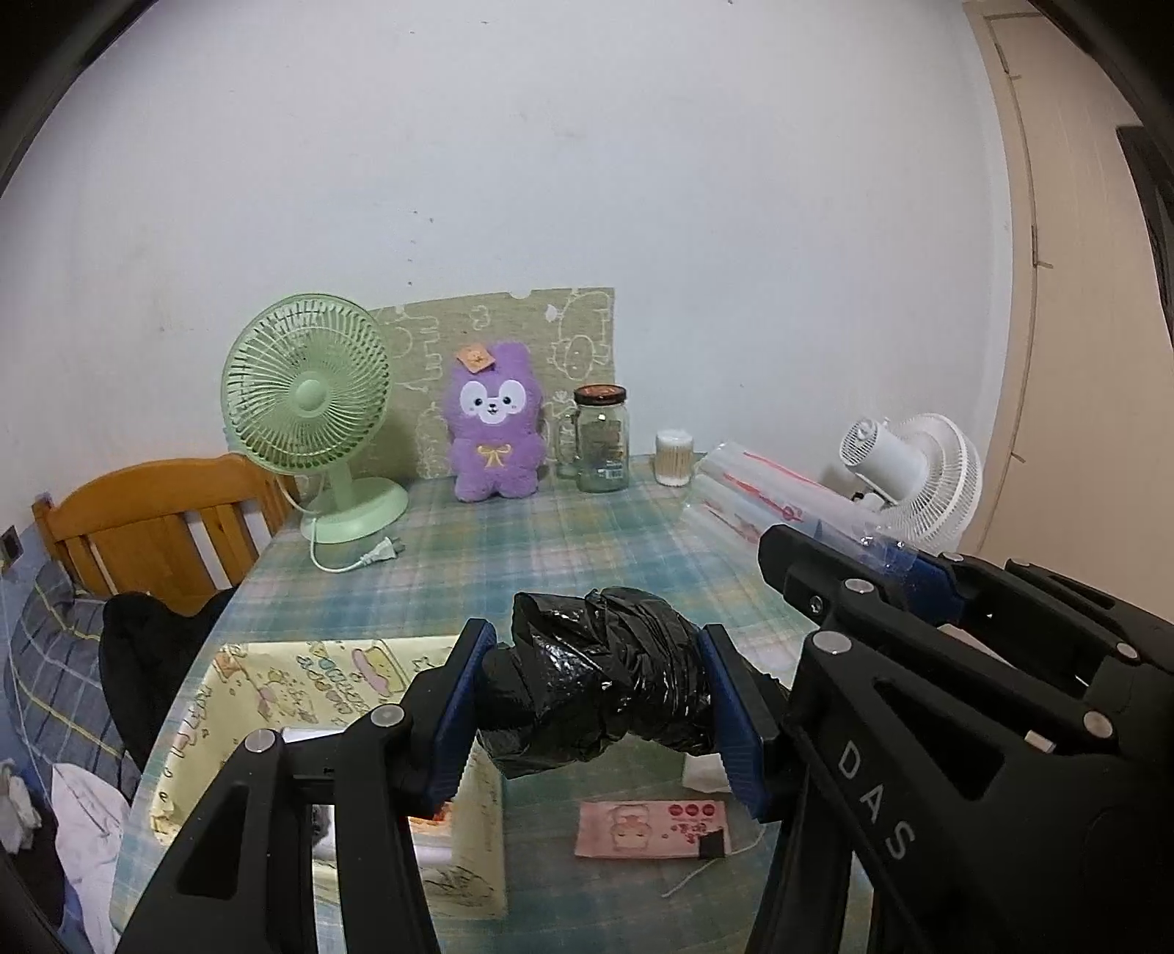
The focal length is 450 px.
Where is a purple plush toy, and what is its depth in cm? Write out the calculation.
Pixel: (491, 409)
Opposite edges: (449, 425), (537, 417)
Size in pixels = √((537 - 449)² + (425 - 417)²) = 88 px
Actual size ≈ 12.5 cm
Distance = focal length × actual size / size in pixels = 450 × 12.5 / 88 = 63.9 cm
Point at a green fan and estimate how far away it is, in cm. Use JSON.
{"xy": [307, 372], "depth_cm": 40.9}
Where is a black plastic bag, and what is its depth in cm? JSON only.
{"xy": [593, 671], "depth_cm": 9.9}
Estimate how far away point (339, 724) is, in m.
0.27
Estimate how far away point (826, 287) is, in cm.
66.8
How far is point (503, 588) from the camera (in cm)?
46.0
